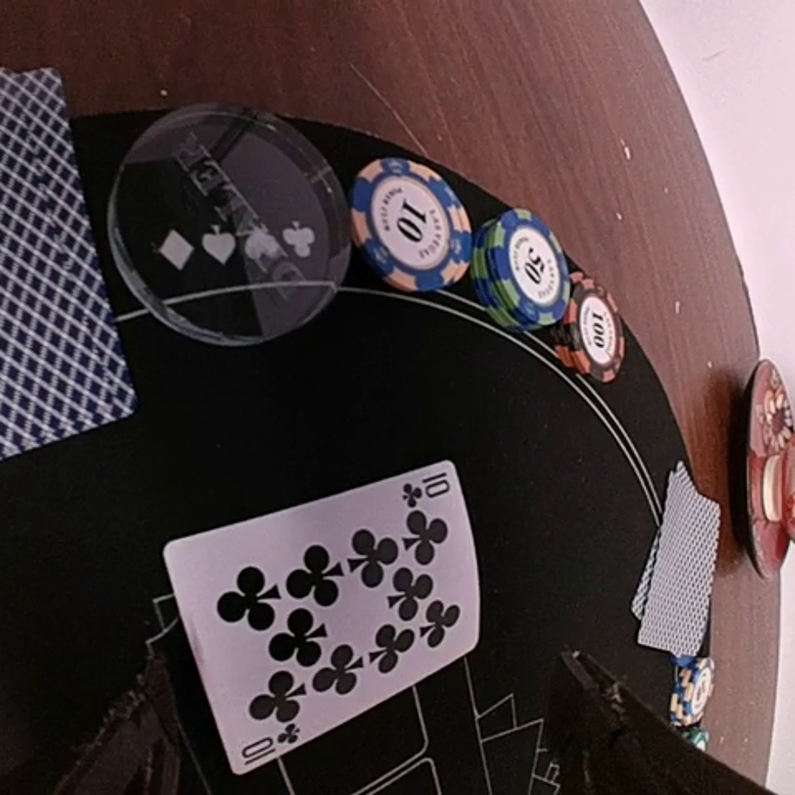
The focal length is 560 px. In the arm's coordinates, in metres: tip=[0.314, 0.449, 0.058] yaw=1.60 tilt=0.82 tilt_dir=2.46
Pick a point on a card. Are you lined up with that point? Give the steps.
Card: at (322, 605)
Spot straight below the gripper: (277, 649)
Gap right in the image ~ 0.012 m
Gap up in the image ~ 0.011 m
Image right, in the arm's axes = (cos(yaw), sin(yaw)) = (cos(1.60), sin(1.60)) = (-0.029, 1.000)
Image up, in the arm's axes = (-sin(yaw), cos(yaw)) = (-1.000, -0.029)
Move = gap right * image right + gap up * image up = 0.012 * (-0.029, 1.000) + 0.011 * (-1.000, -0.029) = (-0.011, 0.012) m
Goal = tip + move = (0.314, 0.449) + (-0.011, 0.012) = (0.303, 0.461) m
Distance to move = sqrt((-0.011)**2 + 0.012**2) = 0.016 m
Lined up (within 0.02 m)? 0.016 < 0.02, so yes
